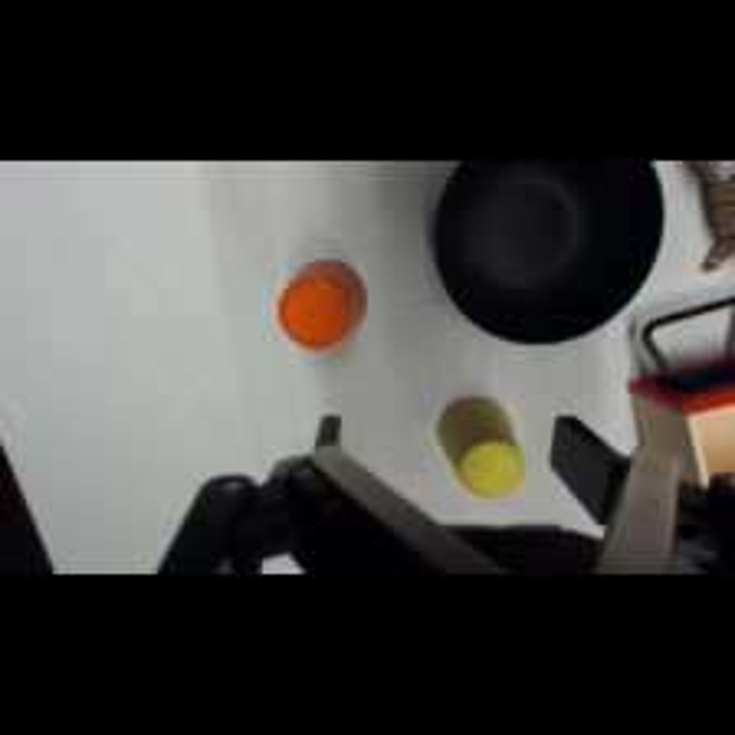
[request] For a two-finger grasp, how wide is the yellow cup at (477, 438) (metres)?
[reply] 0.058 metres
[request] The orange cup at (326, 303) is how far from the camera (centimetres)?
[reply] 31.4 centimetres
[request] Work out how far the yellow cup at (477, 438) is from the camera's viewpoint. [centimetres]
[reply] 35.7 centimetres
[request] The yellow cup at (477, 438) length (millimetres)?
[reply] 97 millimetres
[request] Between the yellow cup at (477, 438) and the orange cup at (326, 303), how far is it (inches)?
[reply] 7.0 inches
